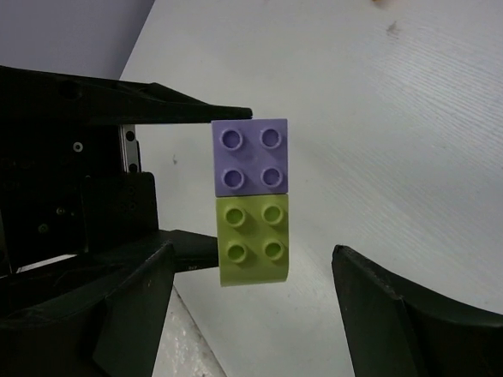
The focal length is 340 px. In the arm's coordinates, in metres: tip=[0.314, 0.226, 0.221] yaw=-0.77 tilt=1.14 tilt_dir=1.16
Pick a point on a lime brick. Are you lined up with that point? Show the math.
Lime brick: pixel (253, 241)
Going straight down, the gripper lands at: (252, 251)
Error right in the picture ≈ 0.001 m
Error up in the picture ≈ 0.005 m
Picture right, in the arm's axes = (cos(yaw), sin(yaw)) = (cos(-0.77), sin(-0.77)) = (0.718, -0.696)
Picture up, in the arm's axes = (-sin(yaw), cos(yaw)) = (0.696, 0.718)
Move = error right · picture right + error up · picture up = 0.001 · (0.718, -0.696) + 0.005 · (0.696, 0.718) = (0.004, 0.003) m
Target = tip + move = (0.314, 0.226) + (0.004, 0.003) = (0.318, 0.229) m
Length of the move = √(0.004² + 0.003²) = 0.005 m
Lined up (within 0.02 m)? 0.005 < 0.02, so yes
